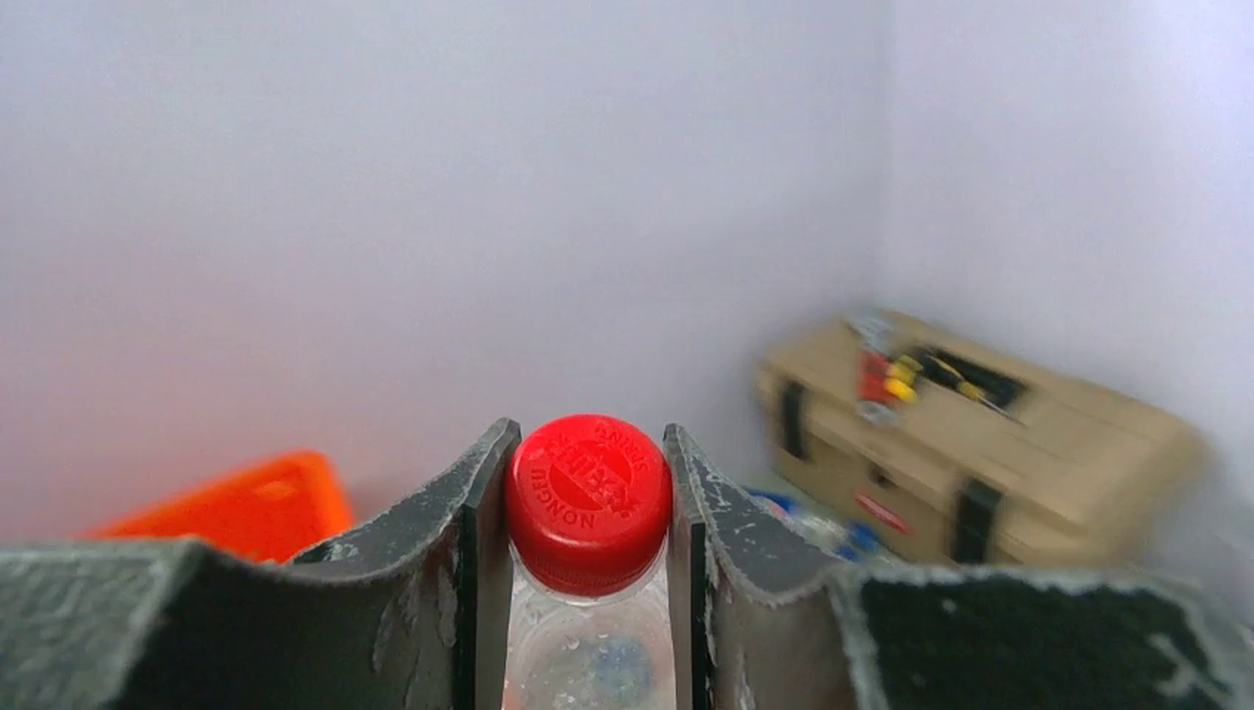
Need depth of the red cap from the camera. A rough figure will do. 116 mm.
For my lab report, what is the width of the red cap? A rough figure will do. 24 mm.
